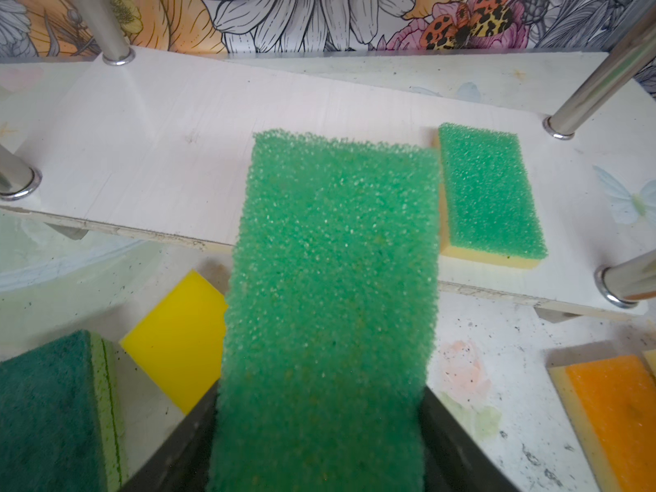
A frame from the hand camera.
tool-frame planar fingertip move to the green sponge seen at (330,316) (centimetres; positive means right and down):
[+0, -3]
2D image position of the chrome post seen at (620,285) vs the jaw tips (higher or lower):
higher
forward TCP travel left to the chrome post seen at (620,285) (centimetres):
10
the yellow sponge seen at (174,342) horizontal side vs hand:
left
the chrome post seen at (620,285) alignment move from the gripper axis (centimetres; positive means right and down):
[+22, +3]
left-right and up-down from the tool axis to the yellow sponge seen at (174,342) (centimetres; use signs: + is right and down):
[-10, +7]
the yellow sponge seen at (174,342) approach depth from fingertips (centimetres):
9
